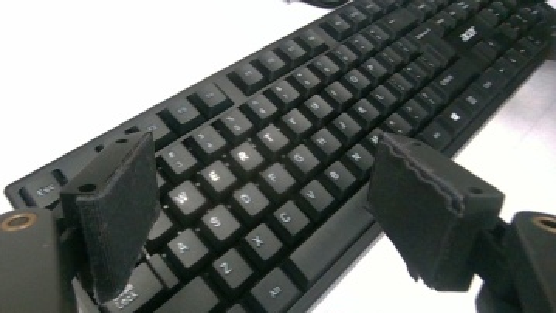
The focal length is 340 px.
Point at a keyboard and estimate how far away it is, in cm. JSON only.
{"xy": [406, 67], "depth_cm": 22.3}
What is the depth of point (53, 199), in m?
0.146
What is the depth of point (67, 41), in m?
0.215
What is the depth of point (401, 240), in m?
0.096
